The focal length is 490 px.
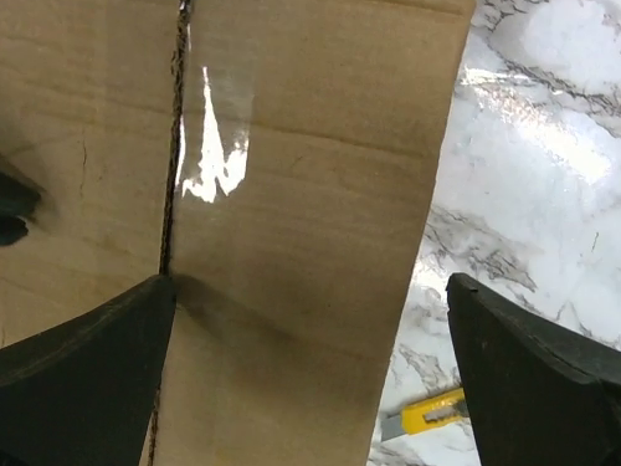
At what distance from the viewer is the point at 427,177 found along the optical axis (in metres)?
0.130

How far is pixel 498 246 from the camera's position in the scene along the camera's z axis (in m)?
0.315

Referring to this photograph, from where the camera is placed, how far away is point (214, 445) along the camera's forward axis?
6.71 inches

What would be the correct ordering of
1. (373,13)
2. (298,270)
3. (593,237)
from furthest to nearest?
1. (593,237)
2. (298,270)
3. (373,13)

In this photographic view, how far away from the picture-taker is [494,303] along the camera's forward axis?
0.113 m

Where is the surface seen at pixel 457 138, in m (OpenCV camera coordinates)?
(0.092, -0.059, 0.299)

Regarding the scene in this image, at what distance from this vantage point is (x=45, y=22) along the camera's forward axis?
0.139 meters

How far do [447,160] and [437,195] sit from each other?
2.3 centimetres

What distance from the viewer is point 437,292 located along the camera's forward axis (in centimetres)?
33.3

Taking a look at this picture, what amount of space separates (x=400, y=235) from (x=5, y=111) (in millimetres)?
125

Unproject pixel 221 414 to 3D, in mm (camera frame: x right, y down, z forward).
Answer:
(-30, 61, 166)

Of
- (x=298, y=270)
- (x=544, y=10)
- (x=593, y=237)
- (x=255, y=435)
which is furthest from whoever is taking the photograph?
(x=593, y=237)

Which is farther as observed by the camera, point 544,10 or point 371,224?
point 544,10

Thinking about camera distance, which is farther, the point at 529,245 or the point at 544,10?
the point at 529,245

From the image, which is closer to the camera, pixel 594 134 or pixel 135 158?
pixel 135 158

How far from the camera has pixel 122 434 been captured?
0.375ft

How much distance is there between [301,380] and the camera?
0.156m

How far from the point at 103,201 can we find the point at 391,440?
12.19 inches

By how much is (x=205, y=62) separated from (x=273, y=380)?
0.323 ft

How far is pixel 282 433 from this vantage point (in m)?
0.163

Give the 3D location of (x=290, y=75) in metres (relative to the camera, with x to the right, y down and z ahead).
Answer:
(-0.005, -0.042, 0.129)

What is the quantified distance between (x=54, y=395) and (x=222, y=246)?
6.8cm

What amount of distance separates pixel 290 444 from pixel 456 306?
0.244 ft
